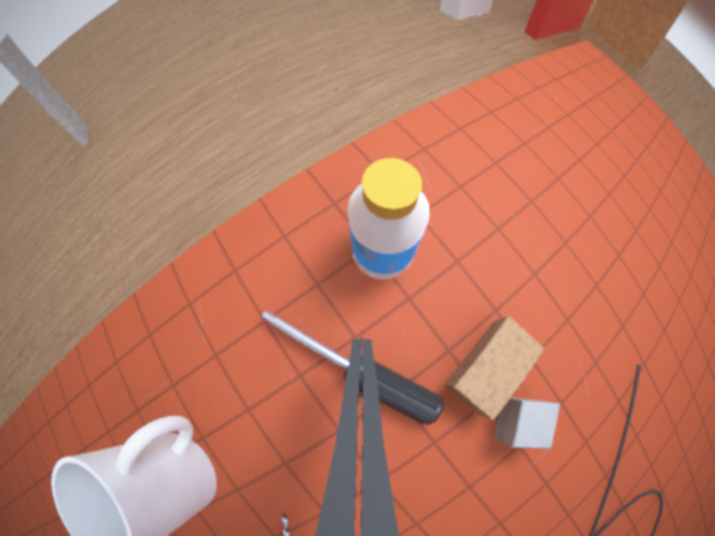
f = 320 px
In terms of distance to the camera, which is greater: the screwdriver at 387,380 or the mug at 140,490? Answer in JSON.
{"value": "screwdriver"}
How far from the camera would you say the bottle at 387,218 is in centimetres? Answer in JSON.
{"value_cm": 16.2}
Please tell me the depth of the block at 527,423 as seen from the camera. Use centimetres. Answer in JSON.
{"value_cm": 17.3}
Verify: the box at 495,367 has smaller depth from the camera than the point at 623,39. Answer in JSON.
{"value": true}
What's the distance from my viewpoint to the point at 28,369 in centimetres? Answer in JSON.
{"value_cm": 87.1}
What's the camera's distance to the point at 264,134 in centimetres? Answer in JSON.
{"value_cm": 113.9}
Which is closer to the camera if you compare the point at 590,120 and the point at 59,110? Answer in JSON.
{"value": "point at 590,120"}
